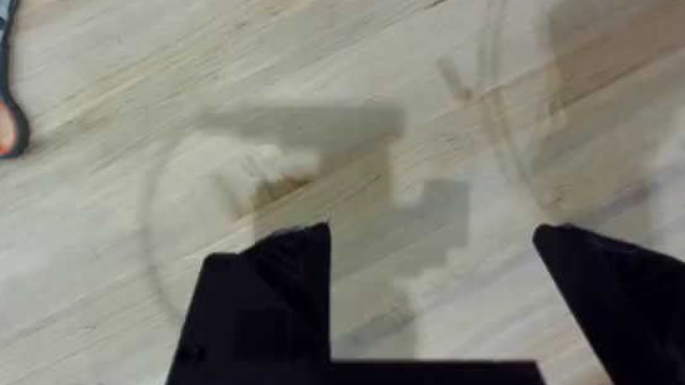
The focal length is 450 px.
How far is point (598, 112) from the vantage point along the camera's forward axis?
1.400 feet

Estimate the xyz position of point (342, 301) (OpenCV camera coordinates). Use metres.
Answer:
(0.000, 0.099, 0.409)

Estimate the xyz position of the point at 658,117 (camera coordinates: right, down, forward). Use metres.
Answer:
(0.296, -0.070, 0.434)

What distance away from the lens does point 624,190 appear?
43.4 cm

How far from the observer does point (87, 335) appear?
385mm

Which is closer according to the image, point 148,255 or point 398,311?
point 148,255

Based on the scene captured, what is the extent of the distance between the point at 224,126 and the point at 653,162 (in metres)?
0.399

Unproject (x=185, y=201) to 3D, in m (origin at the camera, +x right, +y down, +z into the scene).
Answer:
(-0.136, 0.008, 0.389)

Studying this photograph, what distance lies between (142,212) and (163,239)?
29mm

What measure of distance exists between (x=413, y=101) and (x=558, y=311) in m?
0.242

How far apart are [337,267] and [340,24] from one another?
21.4 centimetres

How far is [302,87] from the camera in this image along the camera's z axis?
395 mm

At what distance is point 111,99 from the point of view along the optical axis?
0.378 m

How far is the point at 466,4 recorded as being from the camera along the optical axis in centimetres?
40.8

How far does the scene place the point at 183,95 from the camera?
1.262 ft

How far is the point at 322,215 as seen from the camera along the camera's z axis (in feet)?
1.321

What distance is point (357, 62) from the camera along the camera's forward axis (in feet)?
1.311

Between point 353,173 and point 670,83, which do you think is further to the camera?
point 670,83

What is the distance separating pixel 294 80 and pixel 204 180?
0.384 feet

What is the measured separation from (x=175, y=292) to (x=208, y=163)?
0.384 ft

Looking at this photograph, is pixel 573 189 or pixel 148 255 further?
pixel 573 189
